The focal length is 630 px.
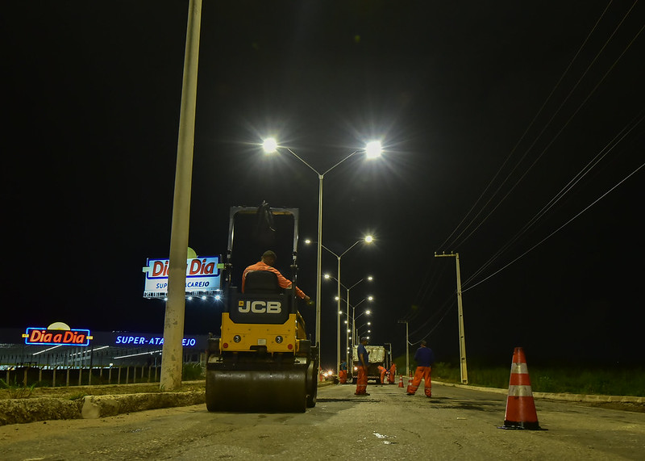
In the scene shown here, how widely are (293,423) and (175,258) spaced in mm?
4740

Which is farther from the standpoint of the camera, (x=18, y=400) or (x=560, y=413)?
(x=560, y=413)

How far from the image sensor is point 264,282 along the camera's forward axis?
952cm

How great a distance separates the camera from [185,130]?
11.6 m

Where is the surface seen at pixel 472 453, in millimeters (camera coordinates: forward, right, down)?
(4855, 1158, 1723)

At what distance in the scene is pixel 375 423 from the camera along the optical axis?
7.18 meters

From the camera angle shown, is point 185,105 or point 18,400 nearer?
point 18,400

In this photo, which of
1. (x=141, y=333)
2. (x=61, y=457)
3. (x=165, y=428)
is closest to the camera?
(x=61, y=457)

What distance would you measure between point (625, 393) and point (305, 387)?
14.5m

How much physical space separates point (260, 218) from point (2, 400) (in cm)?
451

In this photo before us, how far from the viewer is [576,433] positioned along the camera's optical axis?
21.5ft

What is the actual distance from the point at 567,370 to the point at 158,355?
4613 centimetres

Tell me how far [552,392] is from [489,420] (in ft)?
50.6

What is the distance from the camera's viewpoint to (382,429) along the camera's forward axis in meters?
6.51

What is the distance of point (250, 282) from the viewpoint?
9555 mm

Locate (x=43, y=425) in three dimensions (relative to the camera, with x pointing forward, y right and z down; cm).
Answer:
(630, -280, 196)

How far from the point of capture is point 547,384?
2394 centimetres

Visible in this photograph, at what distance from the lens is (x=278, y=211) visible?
10.6 metres

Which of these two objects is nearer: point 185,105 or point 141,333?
point 185,105

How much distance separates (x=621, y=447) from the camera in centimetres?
536

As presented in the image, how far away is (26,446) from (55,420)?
6.76 ft

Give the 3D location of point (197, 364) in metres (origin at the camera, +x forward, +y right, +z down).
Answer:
(24.83, -4.96, 5.30)

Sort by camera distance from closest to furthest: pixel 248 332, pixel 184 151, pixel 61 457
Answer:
pixel 61 457, pixel 248 332, pixel 184 151
